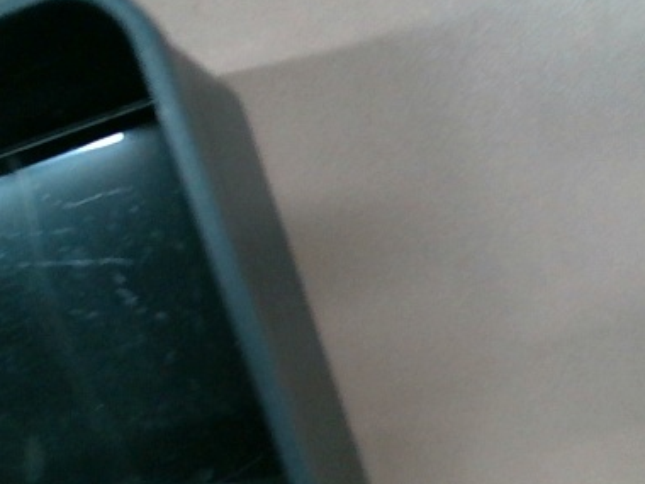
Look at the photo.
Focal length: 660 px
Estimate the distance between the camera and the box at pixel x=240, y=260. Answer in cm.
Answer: 9.9
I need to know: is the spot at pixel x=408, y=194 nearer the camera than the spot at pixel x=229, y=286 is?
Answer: No.
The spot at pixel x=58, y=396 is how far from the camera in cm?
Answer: 21.0
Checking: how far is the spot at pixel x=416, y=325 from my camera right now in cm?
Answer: 20.8
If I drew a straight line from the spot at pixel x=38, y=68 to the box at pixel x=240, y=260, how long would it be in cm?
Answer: 6.1
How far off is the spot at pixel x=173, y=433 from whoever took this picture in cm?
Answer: 20.8
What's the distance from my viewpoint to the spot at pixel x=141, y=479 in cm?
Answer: 21.1
